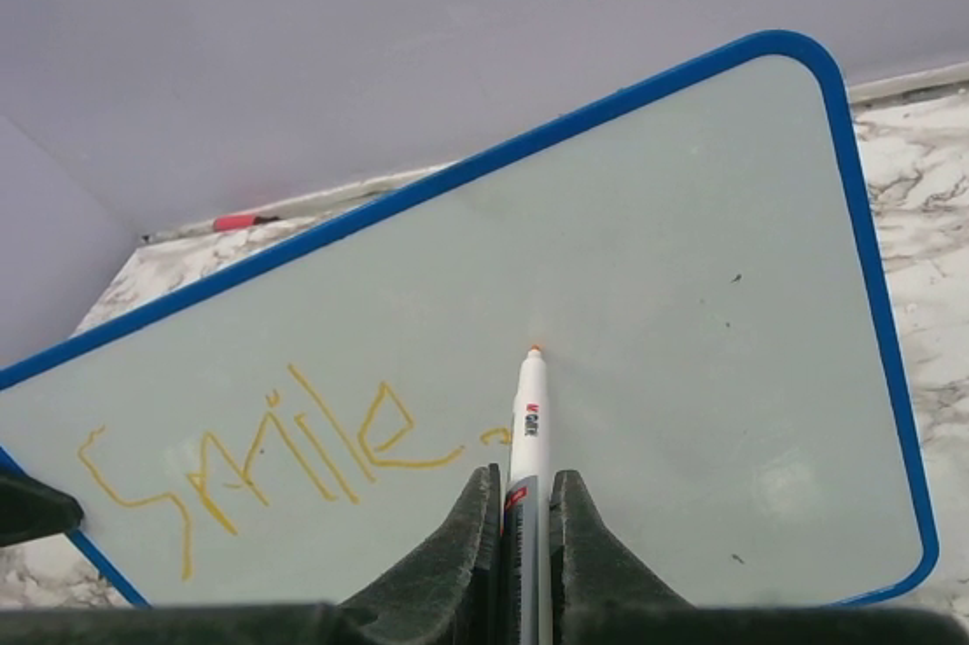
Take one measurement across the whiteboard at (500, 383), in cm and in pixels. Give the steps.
True span ≈ 29.2 cm
Endpoints: (46, 480), (888, 302)
Span in the image = √((888 - 46)² + (480 - 302)²) = 861 px
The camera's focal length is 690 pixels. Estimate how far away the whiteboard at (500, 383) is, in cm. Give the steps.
Distance = focal length × true span / span in the image = 690 × 29.2 / 861 = 23.4 cm
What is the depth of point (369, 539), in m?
0.250
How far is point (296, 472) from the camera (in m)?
0.237
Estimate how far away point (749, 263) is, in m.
0.200
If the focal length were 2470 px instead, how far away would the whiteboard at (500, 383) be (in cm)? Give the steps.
Distance = focal length × true span / span in the image = 2470 × 29.2 / 861 = 83.8 cm
